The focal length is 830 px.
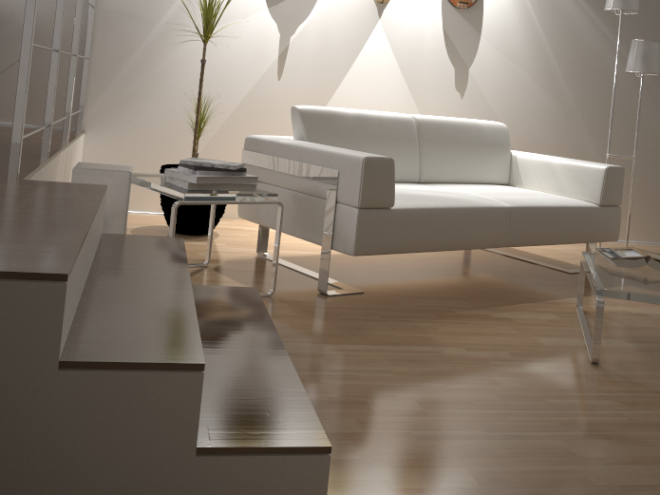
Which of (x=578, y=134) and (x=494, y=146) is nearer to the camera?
(x=494, y=146)

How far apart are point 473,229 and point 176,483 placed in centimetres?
228

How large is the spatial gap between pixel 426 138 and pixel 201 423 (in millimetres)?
2796

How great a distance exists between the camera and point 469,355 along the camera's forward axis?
2.82 meters

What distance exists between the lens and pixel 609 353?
2992mm

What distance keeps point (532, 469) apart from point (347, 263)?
2.15 meters

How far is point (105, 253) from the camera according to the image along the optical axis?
240 centimetres

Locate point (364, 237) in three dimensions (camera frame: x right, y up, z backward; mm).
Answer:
(134, 43, -3288)

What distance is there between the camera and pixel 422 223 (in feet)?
11.3

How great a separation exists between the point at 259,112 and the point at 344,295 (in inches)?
74.1

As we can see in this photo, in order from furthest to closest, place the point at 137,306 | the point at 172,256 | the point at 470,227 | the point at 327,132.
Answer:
the point at 327,132 → the point at 470,227 → the point at 172,256 → the point at 137,306

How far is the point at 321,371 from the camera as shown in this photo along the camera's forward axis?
2.54 metres

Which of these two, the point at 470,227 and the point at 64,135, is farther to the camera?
the point at 64,135

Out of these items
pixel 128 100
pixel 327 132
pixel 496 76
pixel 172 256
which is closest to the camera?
pixel 172 256

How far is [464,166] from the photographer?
4.42m

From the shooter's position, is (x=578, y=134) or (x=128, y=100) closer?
(x=128, y=100)

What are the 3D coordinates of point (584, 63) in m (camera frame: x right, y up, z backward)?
(1.69, 1.20, -5.35)

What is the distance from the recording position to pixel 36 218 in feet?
6.48

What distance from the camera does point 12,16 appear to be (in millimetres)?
4589

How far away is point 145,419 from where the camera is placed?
1.58 metres

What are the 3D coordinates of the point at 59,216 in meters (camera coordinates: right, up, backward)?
(-0.65, 0.08, -2.04)

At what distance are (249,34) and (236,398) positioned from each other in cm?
341

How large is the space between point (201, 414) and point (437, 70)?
3.80 metres
